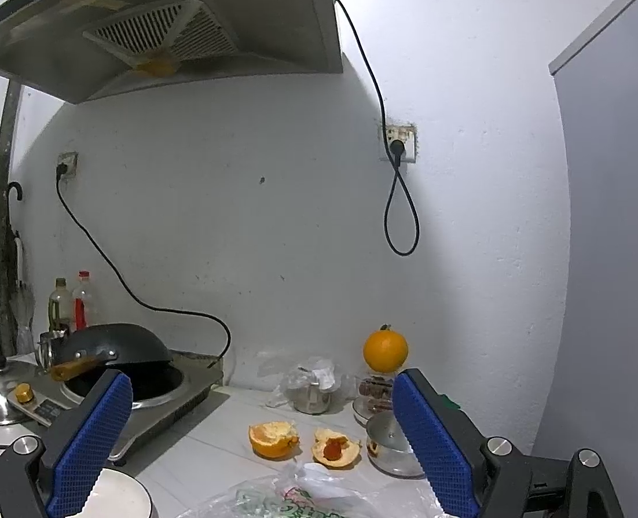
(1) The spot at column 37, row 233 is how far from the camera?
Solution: ~94.5 cm
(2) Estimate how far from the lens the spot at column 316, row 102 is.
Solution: ~84.6 cm
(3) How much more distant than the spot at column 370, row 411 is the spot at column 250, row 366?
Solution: ~16.8 cm
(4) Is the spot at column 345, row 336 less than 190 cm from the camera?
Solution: yes
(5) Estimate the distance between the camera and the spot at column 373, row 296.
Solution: ~84.4 cm
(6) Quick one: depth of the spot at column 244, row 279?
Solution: ~87.6 cm
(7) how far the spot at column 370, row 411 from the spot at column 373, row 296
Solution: ~27.1 cm
